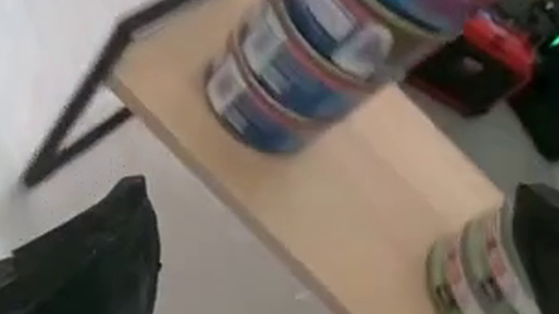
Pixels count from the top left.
1. If I'm looking through this camera, how far away is the surface at (124, 164)? In m, please. No need to be exact.
The camera is 0.48 metres from the surface at (124, 164).
2. If I'm looking through this camera, how far away is the surface at (350, 13)? In m, please. No need to be exact.
The camera is 0.26 metres from the surface at (350, 13).
3. If I'm looking through this camera, how far away is the surface at (300, 149)? In m, please. No need to be exact.
The camera is 0.36 metres from the surface at (300, 149).
4. If I'm looking through this camera, how far away is the surface at (348, 68)? In m, please. No need to be exact.
The camera is 0.29 metres from the surface at (348, 68).
5. If I'm looking through this camera, how far away is the surface at (216, 173)? In m, please. No need to be exact.
The camera is 0.33 metres from the surface at (216, 173).
6. If I'm looking through this camera, how far away is the surface at (491, 127)? In m, please. No need to be exact.
The camera is 2.42 metres from the surface at (491, 127).
7. I want to know how far the surface at (300, 149) is from the surface at (350, 13). In m, please. No need to be exact.
roughly 0.12 metres
8. Guess how far the surface at (536, 145) is from the lens. In m, please. No need to be exact.
The depth is 2.56 metres.
